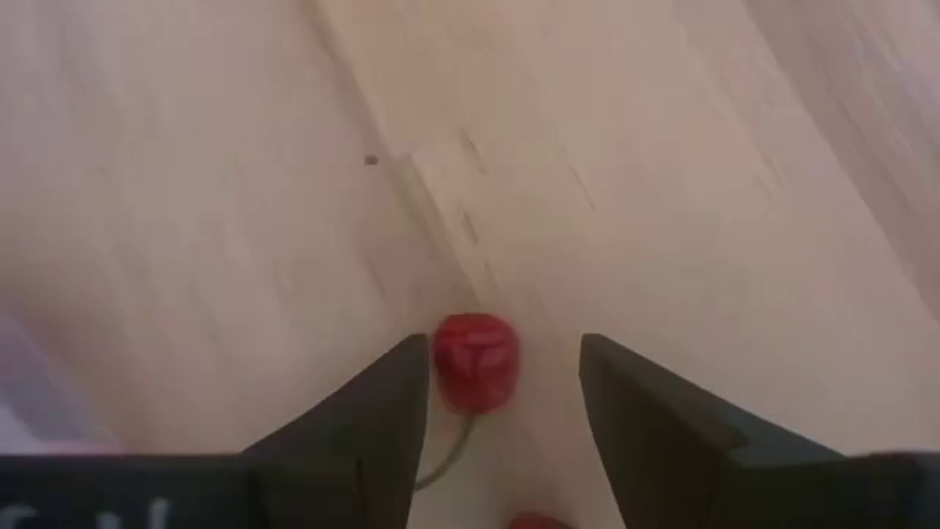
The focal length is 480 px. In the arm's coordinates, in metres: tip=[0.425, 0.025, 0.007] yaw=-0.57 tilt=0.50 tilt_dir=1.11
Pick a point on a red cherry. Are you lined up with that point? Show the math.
Red cherry: pixel (475, 346)
Spot straight below the gripper: (510, 347)
Offset right in the picture ≈ -0.009 m
Offset up in the picture ≈ 0.000 m
Picture right, in the arm's axes = (cos(yaw), sin(yaw)) = (cos(-0.57), sin(-0.57)) = (0.842, -0.540)
Picture up, in the arm's axes = (-sin(yaw), cos(yaw)) = (0.540, 0.842)
Move = offset right * picture right + offset up * picture up = -0.009 * (0.842, -0.540) + 0.000 * (0.540, 0.842) = (-0.008, 0.005) m
Target = tip + move = (0.425, 0.025) + (-0.008, 0.005) = (0.417, 0.030) m
Length of the move = sqrt((-0.008)^2 + 0.005^2) = 0.009 m
Lined up (within 0.02 m)? 0.009 < 0.02, so yes
